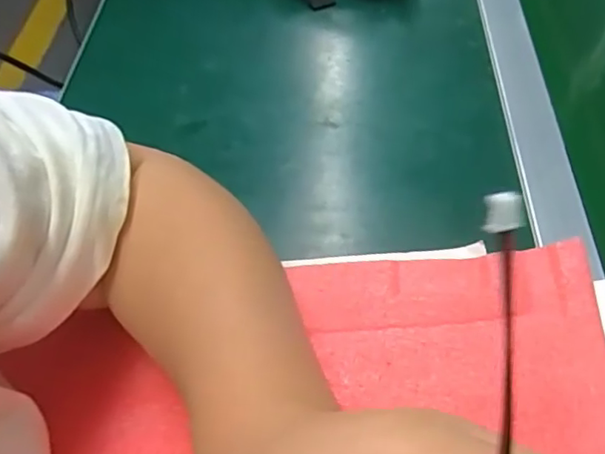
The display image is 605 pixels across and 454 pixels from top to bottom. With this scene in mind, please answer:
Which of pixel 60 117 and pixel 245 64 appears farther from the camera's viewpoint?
pixel 245 64

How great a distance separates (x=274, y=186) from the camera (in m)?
0.425

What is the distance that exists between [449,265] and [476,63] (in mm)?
241

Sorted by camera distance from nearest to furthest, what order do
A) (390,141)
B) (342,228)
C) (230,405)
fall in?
(230,405) < (342,228) < (390,141)

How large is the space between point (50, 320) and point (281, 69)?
304mm

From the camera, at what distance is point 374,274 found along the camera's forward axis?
0.351 meters

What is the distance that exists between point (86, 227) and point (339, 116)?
24.4 cm

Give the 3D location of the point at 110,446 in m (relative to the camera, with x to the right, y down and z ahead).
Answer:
(-0.091, 0.110, 0.308)

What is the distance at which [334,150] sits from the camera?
44.4 centimetres

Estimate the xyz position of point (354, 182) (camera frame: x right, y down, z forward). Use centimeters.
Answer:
(4.0, -3.1, 42.3)

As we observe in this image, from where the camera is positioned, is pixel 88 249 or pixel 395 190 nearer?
pixel 88 249

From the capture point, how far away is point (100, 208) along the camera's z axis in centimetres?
27.5

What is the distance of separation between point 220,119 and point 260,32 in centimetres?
13.4

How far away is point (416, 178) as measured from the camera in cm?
41.9

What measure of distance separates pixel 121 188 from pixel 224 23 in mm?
343

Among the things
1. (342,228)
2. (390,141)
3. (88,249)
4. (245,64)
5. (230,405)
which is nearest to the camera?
(230,405)

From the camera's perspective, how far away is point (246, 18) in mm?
588

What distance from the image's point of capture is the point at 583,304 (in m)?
0.301

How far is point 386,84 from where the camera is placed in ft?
1.600

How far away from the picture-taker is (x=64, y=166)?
0.274 m

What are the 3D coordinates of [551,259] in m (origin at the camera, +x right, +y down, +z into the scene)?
(0.147, 0.018, 0.321)

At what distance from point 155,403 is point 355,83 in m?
0.295

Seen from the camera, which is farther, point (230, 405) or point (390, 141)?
point (390, 141)
